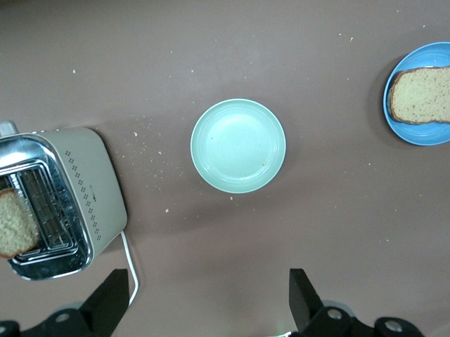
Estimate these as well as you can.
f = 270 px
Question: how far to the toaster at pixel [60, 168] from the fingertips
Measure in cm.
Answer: ~37.2 cm

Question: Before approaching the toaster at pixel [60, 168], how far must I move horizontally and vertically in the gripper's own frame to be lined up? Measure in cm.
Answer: left 25.5 cm, up 4.3 cm

